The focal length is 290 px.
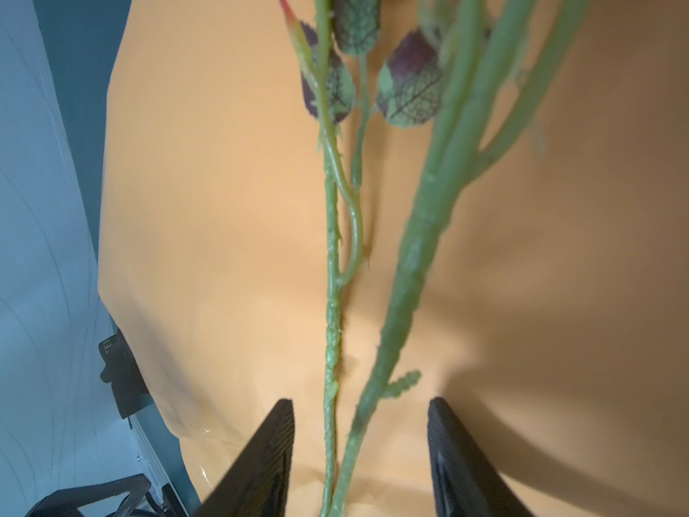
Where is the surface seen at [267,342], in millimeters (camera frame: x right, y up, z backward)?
(-41, -42, -158)

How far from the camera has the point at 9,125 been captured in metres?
0.413

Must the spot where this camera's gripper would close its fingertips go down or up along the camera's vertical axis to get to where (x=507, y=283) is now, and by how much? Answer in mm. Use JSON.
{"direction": "up", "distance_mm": 42}

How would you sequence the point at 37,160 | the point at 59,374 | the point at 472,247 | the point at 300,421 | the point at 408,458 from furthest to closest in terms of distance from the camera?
the point at 59,374, the point at 37,160, the point at 300,421, the point at 408,458, the point at 472,247

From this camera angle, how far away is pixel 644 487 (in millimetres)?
68

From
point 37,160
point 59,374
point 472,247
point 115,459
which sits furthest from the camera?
point 115,459

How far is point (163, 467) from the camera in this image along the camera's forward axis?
50.7cm

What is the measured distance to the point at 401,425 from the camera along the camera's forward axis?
115 millimetres

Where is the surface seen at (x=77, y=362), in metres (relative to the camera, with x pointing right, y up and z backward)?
(-0.495, -0.181, -0.557)

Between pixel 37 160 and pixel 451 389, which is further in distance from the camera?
pixel 37 160

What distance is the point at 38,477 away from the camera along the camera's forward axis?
1.865ft

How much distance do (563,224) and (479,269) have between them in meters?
0.023

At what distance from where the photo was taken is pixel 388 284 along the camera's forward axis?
0.104 m

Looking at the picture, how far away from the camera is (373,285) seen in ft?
0.357

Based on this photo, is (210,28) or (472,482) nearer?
(472,482)

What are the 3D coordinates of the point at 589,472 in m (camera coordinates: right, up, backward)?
(0.064, -0.052, -0.075)

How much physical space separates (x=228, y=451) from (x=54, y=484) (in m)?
0.635

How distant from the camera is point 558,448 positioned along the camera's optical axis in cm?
7.8

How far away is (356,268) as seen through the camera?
109mm

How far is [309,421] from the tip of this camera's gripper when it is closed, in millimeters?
73

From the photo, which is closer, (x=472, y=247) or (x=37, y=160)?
(x=472, y=247)

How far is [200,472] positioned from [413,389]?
1.158 ft

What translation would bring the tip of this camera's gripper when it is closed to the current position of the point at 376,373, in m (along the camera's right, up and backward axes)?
(0.011, 0.006, -0.020)

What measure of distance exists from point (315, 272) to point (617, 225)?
96 mm

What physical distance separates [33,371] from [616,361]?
0.764 meters

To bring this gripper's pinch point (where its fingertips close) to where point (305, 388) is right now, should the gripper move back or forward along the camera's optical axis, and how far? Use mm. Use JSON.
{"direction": "forward", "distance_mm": 57}

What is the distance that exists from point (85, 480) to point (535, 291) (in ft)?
2.995
